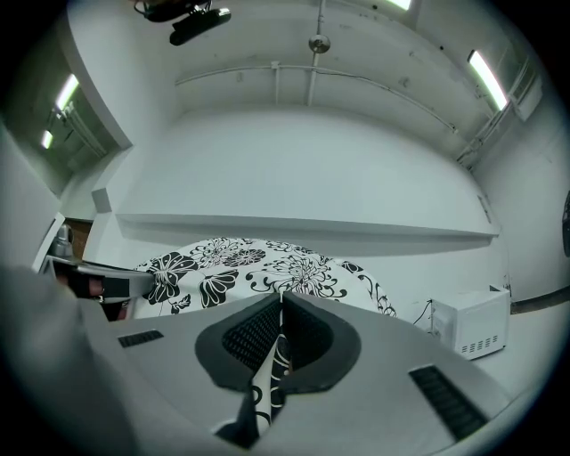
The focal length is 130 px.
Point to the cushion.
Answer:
(259,263)

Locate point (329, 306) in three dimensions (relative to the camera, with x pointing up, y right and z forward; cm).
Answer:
(-5.2, 2.8, 7.7)

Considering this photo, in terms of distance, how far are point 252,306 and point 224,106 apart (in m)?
0.621

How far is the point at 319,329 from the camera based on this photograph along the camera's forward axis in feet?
0.205

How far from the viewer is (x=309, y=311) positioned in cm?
7.2

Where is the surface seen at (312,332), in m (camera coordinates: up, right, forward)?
(-0.064, 0.016, 0.068)

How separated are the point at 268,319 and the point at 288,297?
0.067 ft

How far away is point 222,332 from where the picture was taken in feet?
0.166

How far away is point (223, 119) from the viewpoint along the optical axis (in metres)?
0.383

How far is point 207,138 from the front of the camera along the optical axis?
1.234 ft

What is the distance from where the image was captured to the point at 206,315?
6.2 cm

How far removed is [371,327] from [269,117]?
1.876 feet

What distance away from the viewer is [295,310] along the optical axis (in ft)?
0.270

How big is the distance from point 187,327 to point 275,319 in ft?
0.200

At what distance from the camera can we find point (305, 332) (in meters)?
0.072
